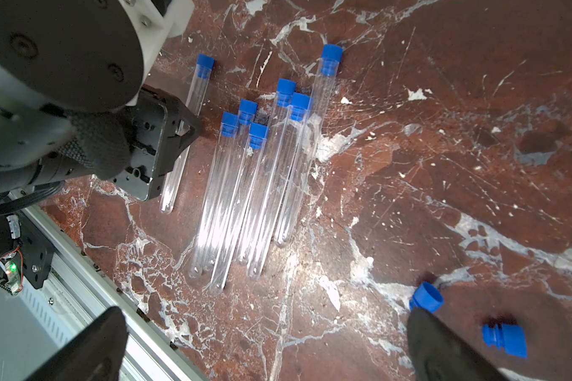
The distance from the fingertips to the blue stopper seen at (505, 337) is 17.6 cm.
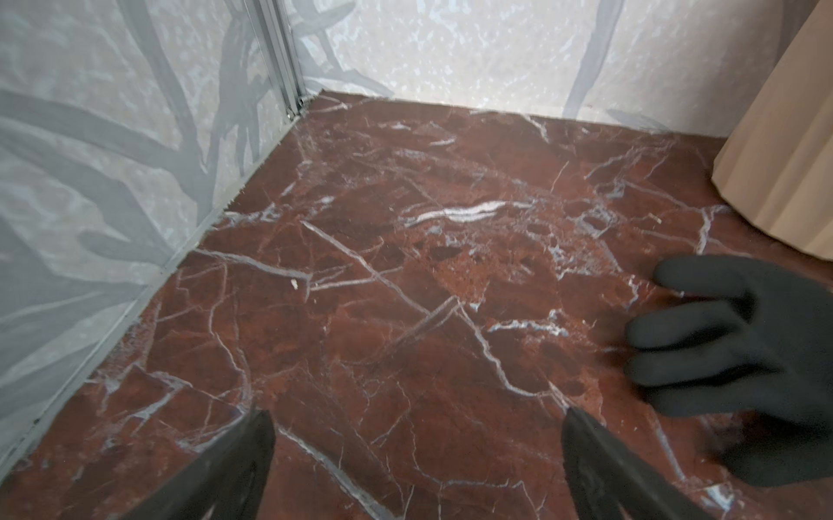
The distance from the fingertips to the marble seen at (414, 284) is 13.4 cm.
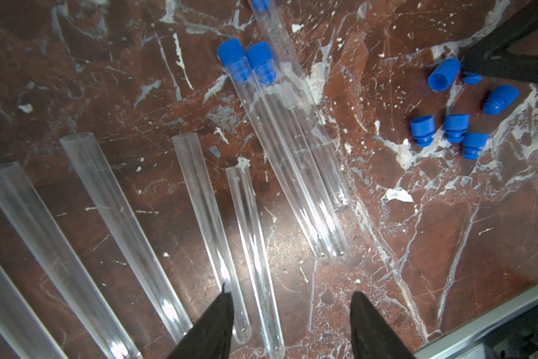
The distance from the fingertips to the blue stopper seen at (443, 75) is 18.1 cm.
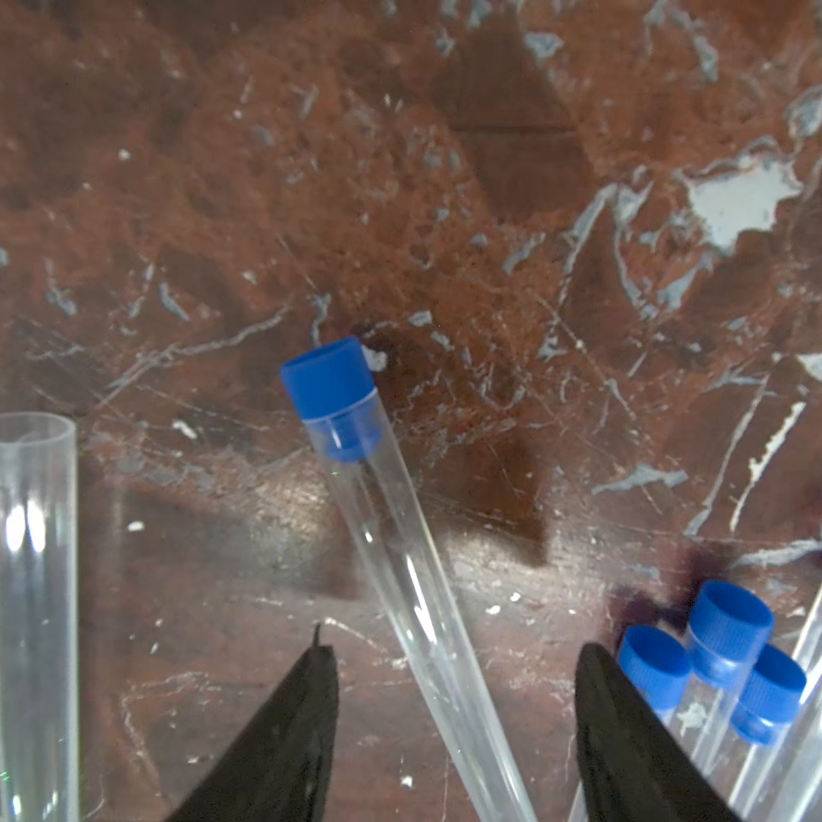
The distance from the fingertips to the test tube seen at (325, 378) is 6.1 cm.
